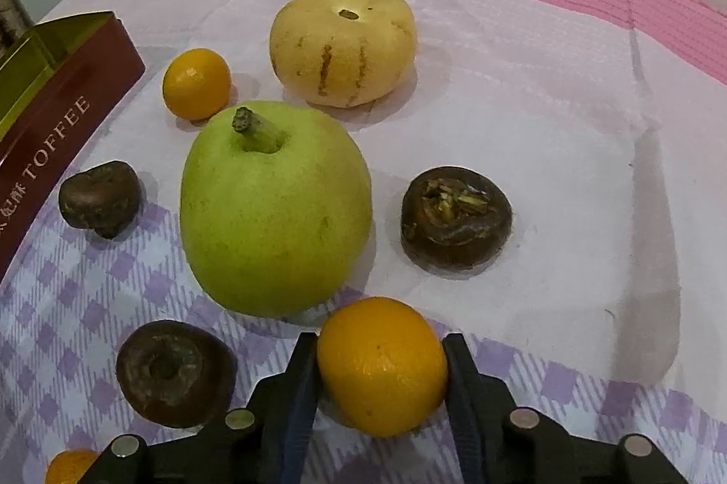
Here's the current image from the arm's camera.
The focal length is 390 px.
<question>Treating the picture as a map oriented with north at the top, which is further south: the pale yellow fruit located at column 341, row 46 or the green apple?</question>
<answer>the green apple</answer>
<question>Once the picture is rotated 180 degrees, which would have the larger top-origin y pixel value, the green apple or the small orange fruit located at column 380, row 353?</question>
<answer>the green apple</answer>
